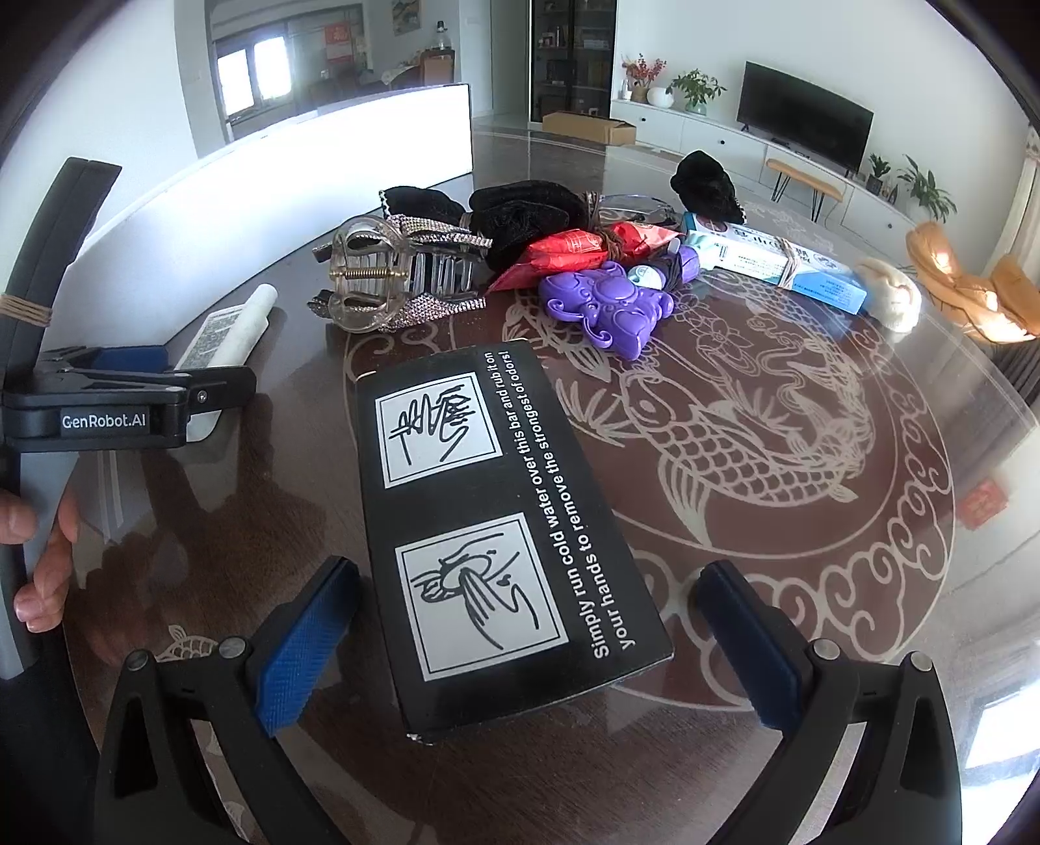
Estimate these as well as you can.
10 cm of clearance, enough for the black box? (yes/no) yes
